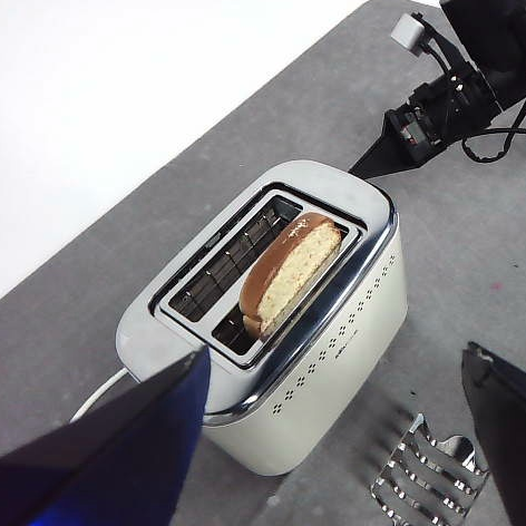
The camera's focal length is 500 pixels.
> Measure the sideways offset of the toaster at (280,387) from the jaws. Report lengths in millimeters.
42 mm left
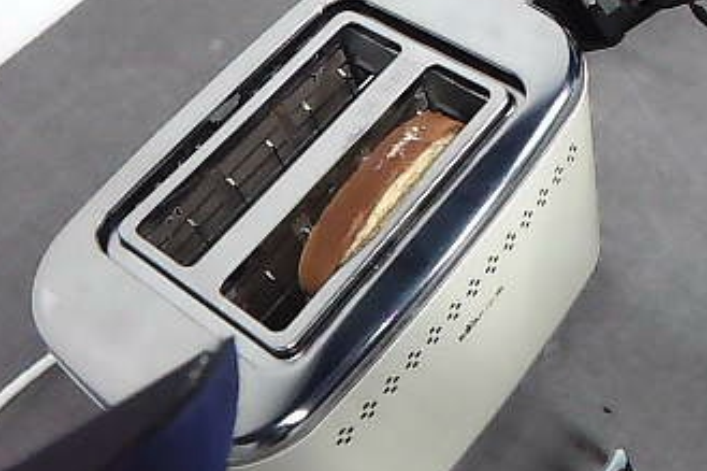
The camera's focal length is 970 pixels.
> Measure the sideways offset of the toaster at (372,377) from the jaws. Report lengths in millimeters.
43 mm left
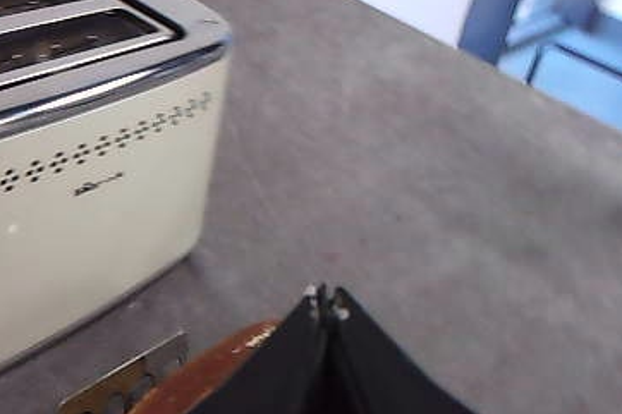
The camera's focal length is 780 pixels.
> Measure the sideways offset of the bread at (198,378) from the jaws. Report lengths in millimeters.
48 mm left
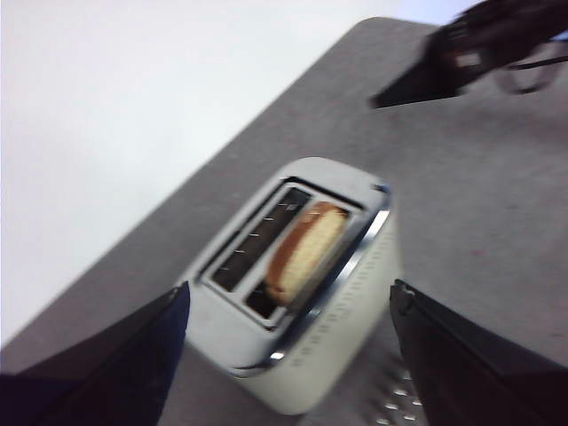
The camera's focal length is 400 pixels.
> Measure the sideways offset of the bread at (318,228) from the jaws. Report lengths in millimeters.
26 mm right
